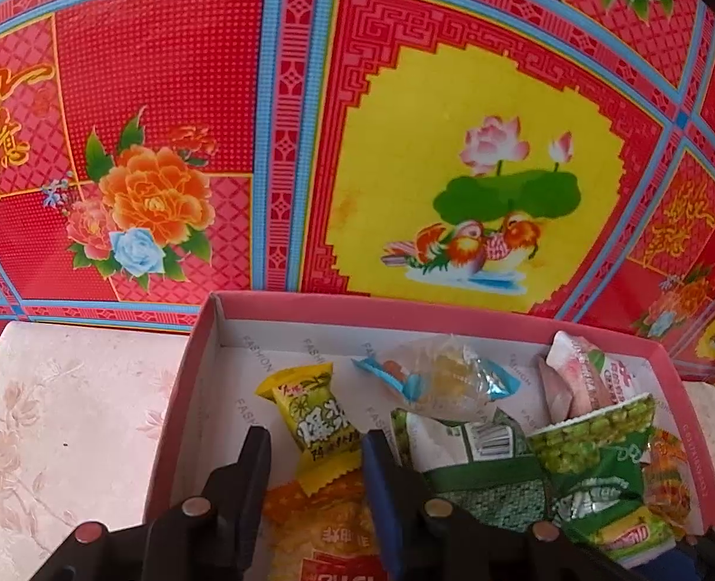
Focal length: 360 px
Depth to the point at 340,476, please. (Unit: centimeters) about 10.5 cm
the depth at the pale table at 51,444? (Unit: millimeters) about 96 mm
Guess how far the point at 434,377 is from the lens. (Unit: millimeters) about 131 mm
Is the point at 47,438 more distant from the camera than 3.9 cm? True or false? true
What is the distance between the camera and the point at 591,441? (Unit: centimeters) about 11.8 cm
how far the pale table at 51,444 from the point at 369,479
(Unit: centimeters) about 12.7 cm
